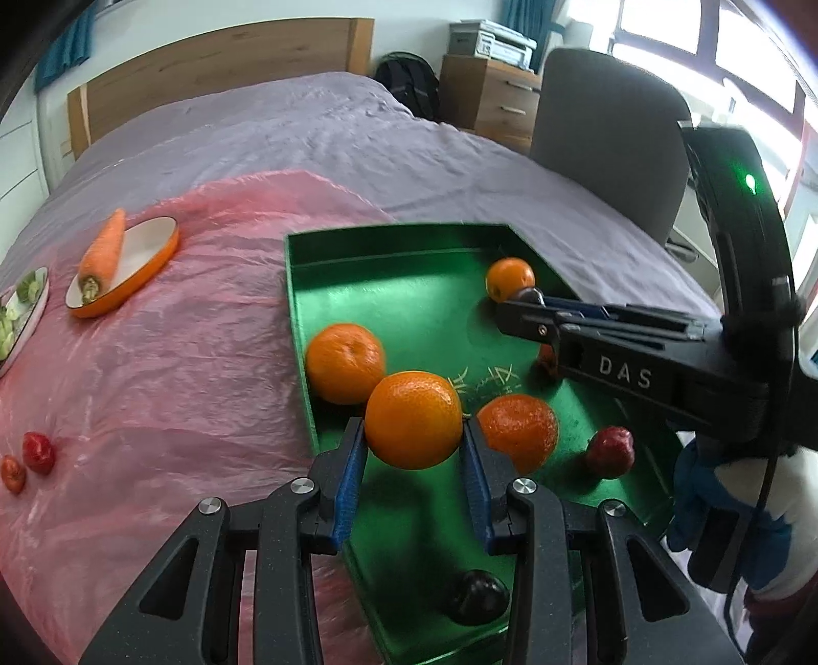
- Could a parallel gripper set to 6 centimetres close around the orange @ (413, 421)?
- yes
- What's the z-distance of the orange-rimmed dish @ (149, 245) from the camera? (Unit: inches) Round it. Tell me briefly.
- The distance from the camera to the orange-rimmed dish @ (149, 245) is 10 inches.
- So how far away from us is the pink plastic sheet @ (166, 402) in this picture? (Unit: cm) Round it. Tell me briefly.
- The pink plastic sheet @ (166, 402) is at a depth of 15 centimetres.
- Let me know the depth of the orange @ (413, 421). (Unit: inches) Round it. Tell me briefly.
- The orange @ (413, 421) lies at roughly 4 inches from the camera.
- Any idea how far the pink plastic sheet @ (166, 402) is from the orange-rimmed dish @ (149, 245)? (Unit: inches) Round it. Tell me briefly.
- Between the pink plastic sheet @ (166, 402) and the orange-rimmed dish @ (149, 245), the distance is 9 inches.
